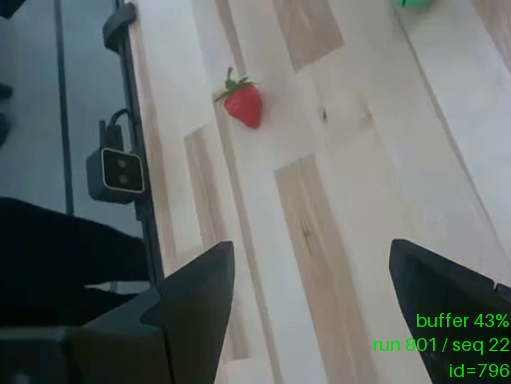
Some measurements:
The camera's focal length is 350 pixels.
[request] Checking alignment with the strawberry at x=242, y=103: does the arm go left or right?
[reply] Left
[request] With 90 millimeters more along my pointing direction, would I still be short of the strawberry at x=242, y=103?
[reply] Yes
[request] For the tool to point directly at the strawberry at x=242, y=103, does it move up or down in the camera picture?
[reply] Up
